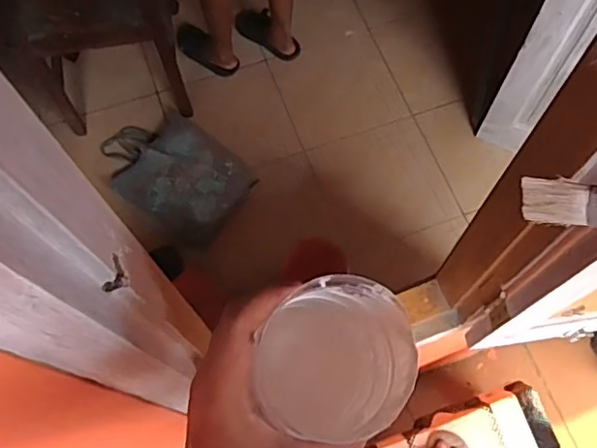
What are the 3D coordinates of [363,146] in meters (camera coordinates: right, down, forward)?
(0.220, -0.259, 1.906)

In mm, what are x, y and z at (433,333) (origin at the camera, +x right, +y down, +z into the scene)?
(229, 185, 958)

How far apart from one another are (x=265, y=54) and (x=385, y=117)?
0.49m

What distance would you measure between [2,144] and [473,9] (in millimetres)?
1937

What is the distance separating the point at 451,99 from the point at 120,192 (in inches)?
44.33

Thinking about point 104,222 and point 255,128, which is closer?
point 104,222

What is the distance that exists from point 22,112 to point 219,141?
1.57 meters

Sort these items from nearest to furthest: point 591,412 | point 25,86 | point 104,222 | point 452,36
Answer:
point 104,222 < point 591,412 < point 25,86 < point 452,36

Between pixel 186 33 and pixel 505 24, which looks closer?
pixel 505 24

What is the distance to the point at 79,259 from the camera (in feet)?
1.00

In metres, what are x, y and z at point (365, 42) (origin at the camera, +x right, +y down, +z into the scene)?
(0.244, -0.658, 2.055)

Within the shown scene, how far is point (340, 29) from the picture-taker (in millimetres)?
2094

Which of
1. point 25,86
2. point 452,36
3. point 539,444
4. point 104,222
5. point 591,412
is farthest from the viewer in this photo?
point 452,36

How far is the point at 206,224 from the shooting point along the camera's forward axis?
1.76 metres

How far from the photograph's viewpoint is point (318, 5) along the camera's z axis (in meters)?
2.16

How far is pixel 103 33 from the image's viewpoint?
1.61m

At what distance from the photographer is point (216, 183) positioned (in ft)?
5.84

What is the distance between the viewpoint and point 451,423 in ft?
4.01

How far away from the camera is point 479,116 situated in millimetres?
1839

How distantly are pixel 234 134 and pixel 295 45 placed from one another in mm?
408

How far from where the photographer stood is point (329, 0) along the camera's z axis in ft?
7.07

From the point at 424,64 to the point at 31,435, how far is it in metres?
1.73

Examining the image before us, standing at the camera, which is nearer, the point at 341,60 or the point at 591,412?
the point at 591,412
